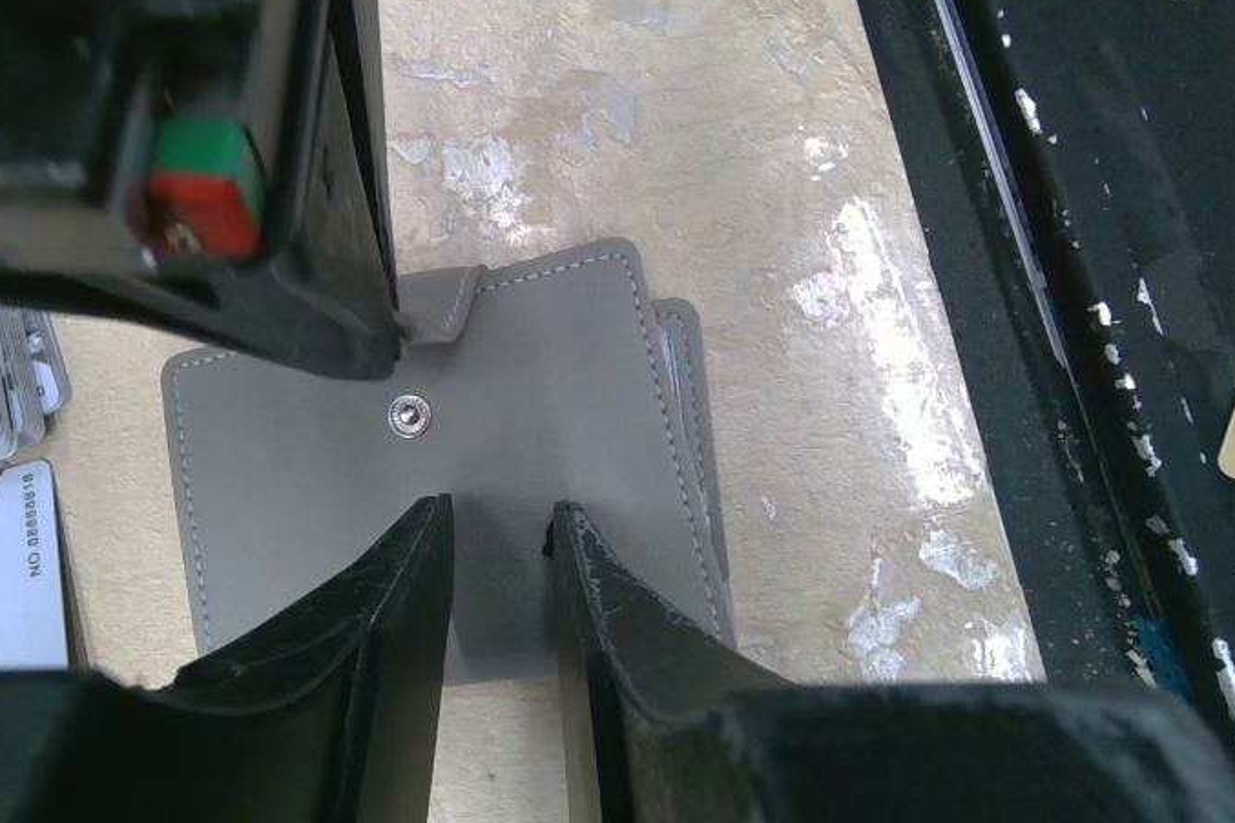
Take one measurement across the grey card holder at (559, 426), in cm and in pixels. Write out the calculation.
Actual span ≈ 11.1 cm
Edges: (179, 514), (710, 436)
Span in the image = sqrt((710 - 179)^2 + (514 - 436)^2) = 537 px
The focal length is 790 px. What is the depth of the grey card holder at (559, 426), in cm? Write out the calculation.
Depth = focal length * actual span / span in the image = 790 * 11.1 / 537 = 16.3 cm
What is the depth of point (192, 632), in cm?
17.5
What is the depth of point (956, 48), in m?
0.169
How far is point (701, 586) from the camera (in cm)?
14.9
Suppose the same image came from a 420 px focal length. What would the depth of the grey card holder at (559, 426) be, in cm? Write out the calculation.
Depth = focal length * actual span / span in the image = 420 * 11.1 / 537 = 8.7 cm
